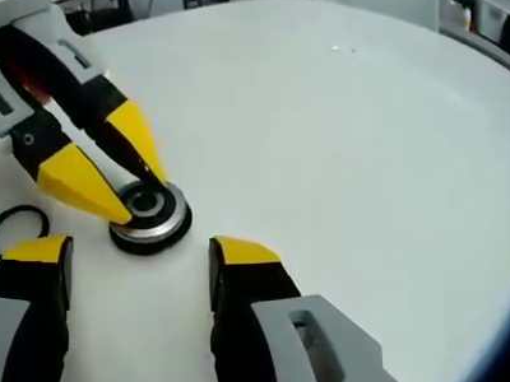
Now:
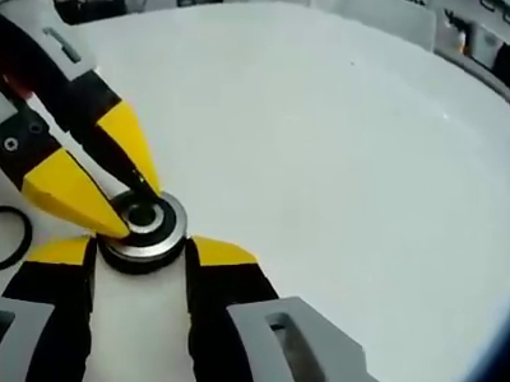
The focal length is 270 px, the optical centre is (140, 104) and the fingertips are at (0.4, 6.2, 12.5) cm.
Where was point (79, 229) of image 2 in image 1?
[89, 216]
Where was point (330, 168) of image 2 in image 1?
[331, 152]
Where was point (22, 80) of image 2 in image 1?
[40, 86]
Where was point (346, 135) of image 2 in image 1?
[347, 120]
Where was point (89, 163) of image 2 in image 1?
[100, 156]
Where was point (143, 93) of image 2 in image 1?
[150, 93]
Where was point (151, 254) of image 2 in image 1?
[153, 235]
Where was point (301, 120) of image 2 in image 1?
[302, 108]
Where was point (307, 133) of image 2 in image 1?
[308, 120]
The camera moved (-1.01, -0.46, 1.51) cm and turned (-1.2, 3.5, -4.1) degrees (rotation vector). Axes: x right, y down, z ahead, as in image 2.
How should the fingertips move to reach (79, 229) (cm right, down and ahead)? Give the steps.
Match in image 1: (89, 216)
Lens distortion: too large to triangulate
Depth by eye ≈ 13.2 cm
Right of the camera ≈ -3.3 cm
Down from the camera ≈ 6.8 cm
Offset = (right, down, depth) − fingertips = (-3.3, 6.8, 13.2) − (0.4, 6.2, 12.5) = (-3.7, 0.6, 0.7) cm
Would the fingertips close on that exact spot? maybe
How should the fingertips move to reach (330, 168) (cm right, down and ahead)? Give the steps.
Match in image 1: (331, 152)
Lens distortion: too large to triangulate
Depth by eye ≈ 15.5 cm
Right of the camera ≈ 13.7 cm
Down from the camera ≈ 4.6 cm
Offset = (right, down, depth) − fingertips = (13.7, 4.6, 15.5) − (0.4, 6.2, 12.5) = (13.3, -1.6, 3.0) cm
Would the fingertips close on that exact spot? no
